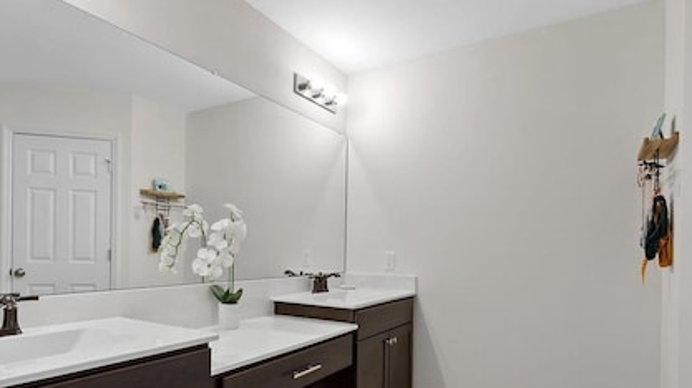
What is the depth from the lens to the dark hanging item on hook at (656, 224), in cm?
187.7
